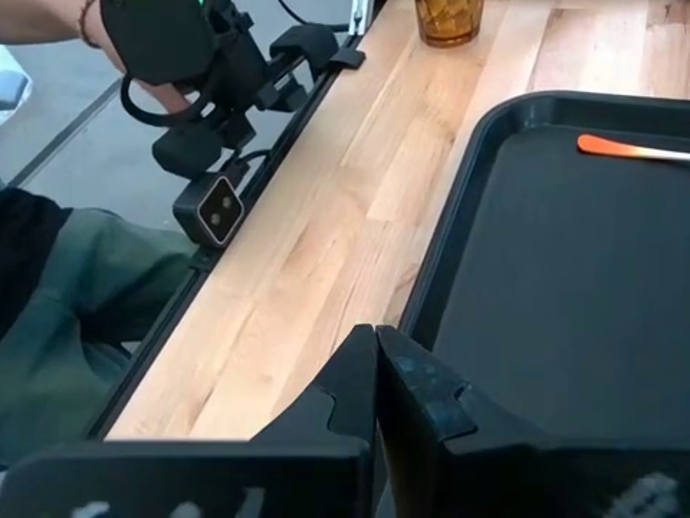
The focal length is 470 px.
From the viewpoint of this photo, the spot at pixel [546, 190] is 36.9 cm away.
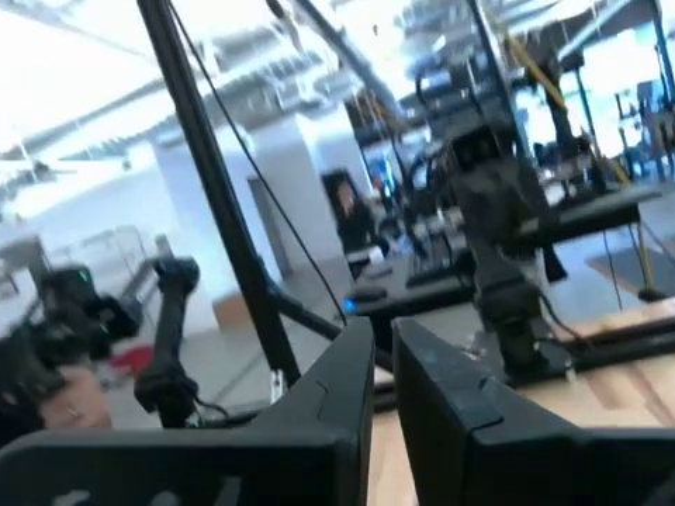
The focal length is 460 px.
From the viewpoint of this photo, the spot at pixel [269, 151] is 478.1 cm away.
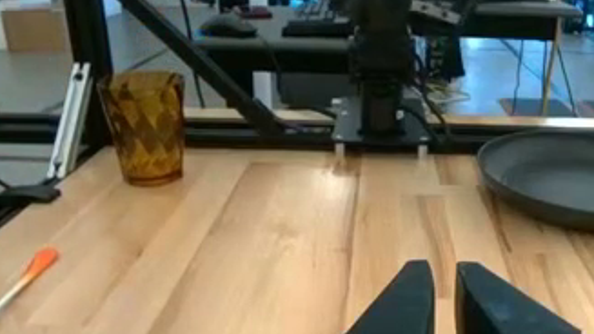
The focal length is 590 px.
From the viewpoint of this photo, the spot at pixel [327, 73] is 118.6 cm away.
